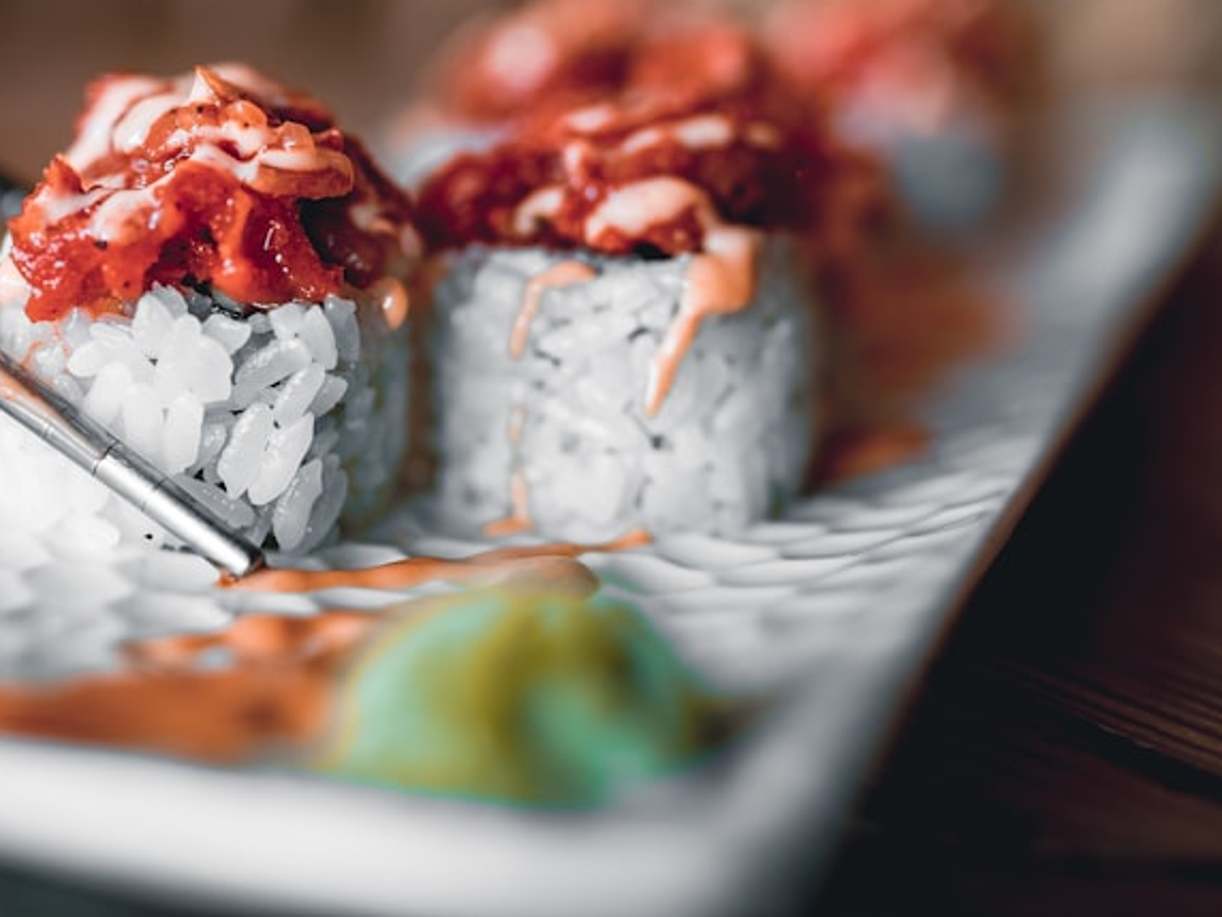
**Question:** Who's farther from the camera here, the spicy tuna topping seen at column 650, row 159 or the green wasabi seen at column 522, row 702?
1: the green wasabi 2: the spicy tuna topping
**Answer:** 2

**Question:** What distance is the orange sauce spot seen at column 139, row 695 from the camera at?
1: 6 cm 2: 19 cm 3: 11 cm
**Answer:** 2

**Question:** In this photo, does the rice seen at column 216, row 409 lie less than 50 cm from the point the shot was taken from?
1: No 2: Yes
**Answer:** 2

**Question:** What's the camera's distance to the sushi roll seen at column 637, row 304?
1: 25 cm 2: 37 cm
**Answer:** 1

**Question:** Estimate depth: the surface at column 453, row 325.
1: 26 cm 2: 14 cm
**Answer:** 1

**Question:** Can you tell how far the surface at column 359, row 244 is from the camera?
1: 24 cm 2: 15 cm
**Answer:** 1

**Question:** How far off is the green wasabi seen at column 522, row 702 from the rice seen at column 216, row 409?
1: 43 cm 2: 12 cm 3: 23 cm 4: 6 cm
**Answer:** 4

